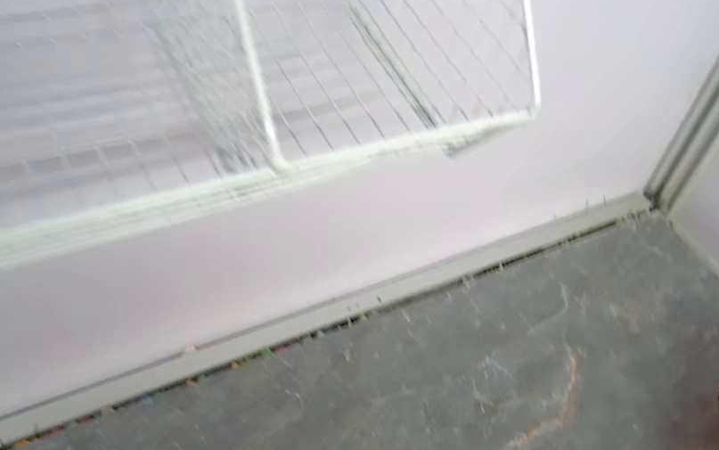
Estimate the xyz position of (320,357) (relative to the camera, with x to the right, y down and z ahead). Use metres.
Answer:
(-0.032, 0.109, 0.517)

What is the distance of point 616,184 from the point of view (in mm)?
679

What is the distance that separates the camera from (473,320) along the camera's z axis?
560mm

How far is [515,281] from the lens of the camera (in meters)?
0.598

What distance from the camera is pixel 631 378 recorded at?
1.733ft

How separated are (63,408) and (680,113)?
64.3cm

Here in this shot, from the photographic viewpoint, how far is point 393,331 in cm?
54.3

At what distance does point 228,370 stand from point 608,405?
33.4 centimetres

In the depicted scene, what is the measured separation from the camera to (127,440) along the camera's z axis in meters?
0.452

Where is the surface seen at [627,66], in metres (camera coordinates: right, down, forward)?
(0.246, -0.133, 0.548)

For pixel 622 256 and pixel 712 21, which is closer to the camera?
pixel 712 21

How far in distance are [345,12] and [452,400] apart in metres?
0.297

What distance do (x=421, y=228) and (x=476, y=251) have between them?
0.083m

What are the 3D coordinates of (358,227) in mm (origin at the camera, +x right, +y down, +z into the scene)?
(2, 5, 539)

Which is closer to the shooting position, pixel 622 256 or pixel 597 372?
pixel 597 372

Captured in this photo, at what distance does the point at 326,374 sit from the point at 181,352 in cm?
12.2

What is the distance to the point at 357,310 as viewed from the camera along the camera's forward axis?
1.827 ft

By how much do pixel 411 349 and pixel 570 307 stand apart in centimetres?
17.6

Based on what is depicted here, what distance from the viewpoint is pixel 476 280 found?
597mm

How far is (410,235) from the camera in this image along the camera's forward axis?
0.575m
